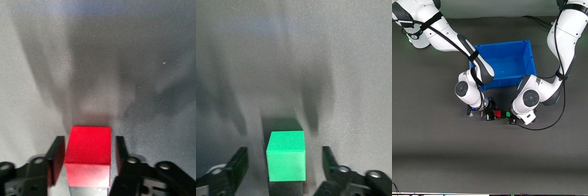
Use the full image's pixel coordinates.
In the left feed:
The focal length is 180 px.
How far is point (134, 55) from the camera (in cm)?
11.9
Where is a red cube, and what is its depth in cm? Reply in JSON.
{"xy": [87, 151], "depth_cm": 13.4}
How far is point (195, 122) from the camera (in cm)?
14.5
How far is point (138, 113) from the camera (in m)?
0.145
